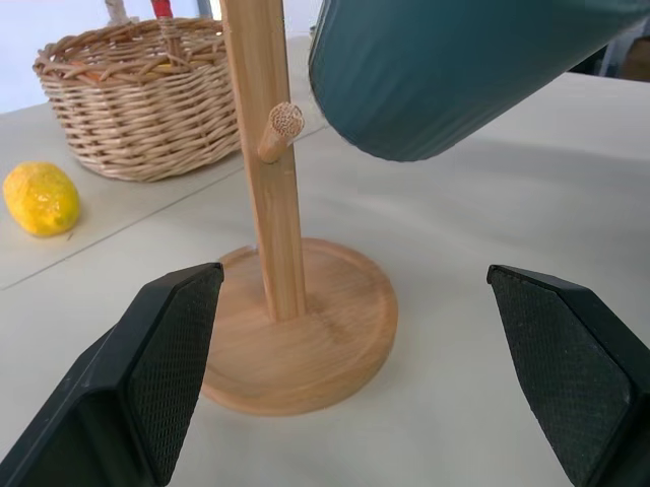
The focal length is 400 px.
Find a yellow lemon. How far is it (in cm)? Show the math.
Location: (40, 198)
Edges: (41, 161), (41, 236)
Span in the image = 236 − 161 = 75 px
Actual span ≈ 6.0 cm
Depth = focal length × actual span / span in the image = 400 × 6.0 / 75 = 32.0 cm
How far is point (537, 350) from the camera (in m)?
0.08
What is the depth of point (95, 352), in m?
0.06
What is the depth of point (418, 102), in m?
0.11
